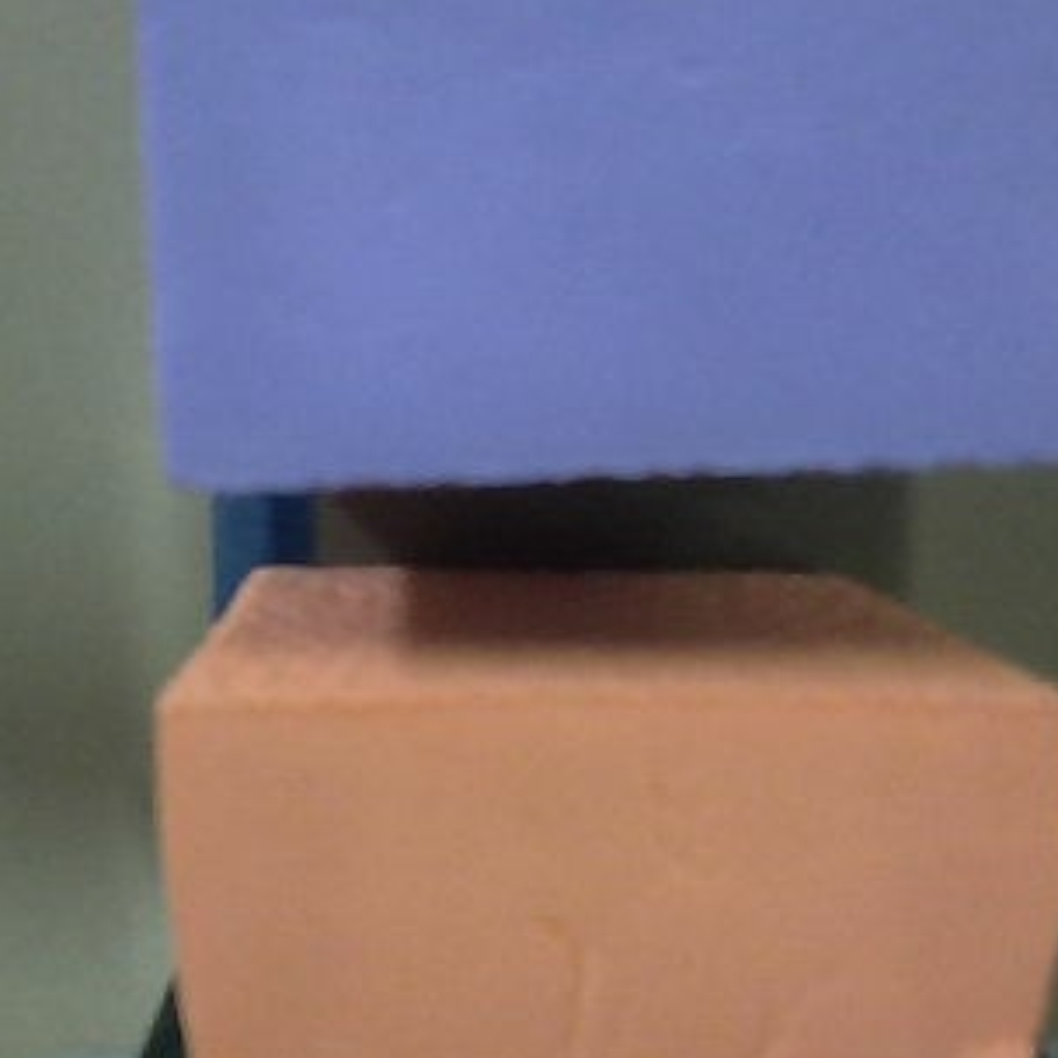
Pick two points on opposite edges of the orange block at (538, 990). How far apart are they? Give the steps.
Real size ≈ 5.7 cm
Opposite edges: (182, 990), (1045, 990)
Size in pixels = 1045 − 182 = 863 px
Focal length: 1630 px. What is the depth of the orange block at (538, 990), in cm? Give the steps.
Distance = focal length × real size / size in pixels = 1630 × 5.7 / 863 = 10.8 cm
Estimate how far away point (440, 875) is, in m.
0.11
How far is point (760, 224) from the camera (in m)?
0.10
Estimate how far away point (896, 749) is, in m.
0.10
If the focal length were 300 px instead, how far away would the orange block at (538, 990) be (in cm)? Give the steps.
Distance = focal length × real size / size in pixels = 300 × 5.7 / 863 = 2.0 cm
